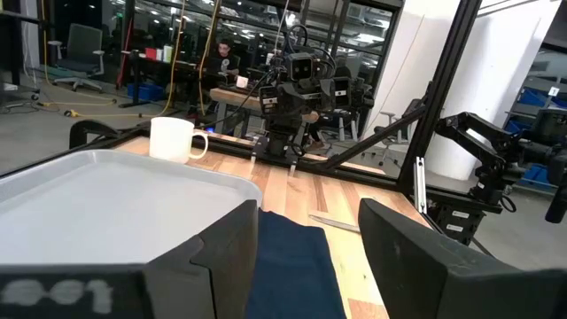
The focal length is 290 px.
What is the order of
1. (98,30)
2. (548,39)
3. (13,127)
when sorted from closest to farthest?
(13,127)
(548,39)
(98,30)

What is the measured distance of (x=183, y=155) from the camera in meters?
0.616

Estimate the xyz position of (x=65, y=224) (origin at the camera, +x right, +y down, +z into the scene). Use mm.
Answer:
(-282, 79, 364)

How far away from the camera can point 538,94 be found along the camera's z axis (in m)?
3.732

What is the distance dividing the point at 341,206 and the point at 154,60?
444.3cm

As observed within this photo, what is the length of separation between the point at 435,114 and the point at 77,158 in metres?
0.780

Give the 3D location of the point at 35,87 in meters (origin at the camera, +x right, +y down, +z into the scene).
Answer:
(-3.417, -1.033, 3.887)

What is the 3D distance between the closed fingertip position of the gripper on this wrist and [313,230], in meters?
0.374

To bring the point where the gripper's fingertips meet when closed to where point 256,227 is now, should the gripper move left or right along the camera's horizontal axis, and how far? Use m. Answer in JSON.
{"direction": "left", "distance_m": 0.020}

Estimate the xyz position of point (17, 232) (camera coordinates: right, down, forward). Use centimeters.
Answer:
(-31.4, 8.2, 33.3)

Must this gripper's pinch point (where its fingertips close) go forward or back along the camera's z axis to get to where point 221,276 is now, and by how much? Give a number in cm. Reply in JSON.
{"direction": "back", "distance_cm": 4.7}

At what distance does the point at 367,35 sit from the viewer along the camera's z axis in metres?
3.962

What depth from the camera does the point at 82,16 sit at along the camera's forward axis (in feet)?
13.586

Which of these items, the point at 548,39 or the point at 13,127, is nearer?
the point at 13,127

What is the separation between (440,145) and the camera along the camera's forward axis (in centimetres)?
406.4

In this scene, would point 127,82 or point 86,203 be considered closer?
point 86,203

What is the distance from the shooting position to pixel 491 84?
11.743ft

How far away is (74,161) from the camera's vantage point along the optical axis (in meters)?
0.491

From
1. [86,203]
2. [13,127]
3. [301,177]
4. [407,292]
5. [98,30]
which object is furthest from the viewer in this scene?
[98,30]

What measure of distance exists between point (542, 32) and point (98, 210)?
4599mm

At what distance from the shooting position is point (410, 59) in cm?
382.9

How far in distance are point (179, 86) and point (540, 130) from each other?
14.271 ft

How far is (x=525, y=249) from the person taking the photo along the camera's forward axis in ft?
8.768

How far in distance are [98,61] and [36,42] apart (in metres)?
0.714

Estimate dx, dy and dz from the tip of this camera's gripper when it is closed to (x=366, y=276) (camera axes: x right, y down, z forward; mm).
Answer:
(105, 141, 295)

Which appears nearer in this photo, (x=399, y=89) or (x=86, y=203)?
(x=86, y=203)

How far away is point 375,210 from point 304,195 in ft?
1.760
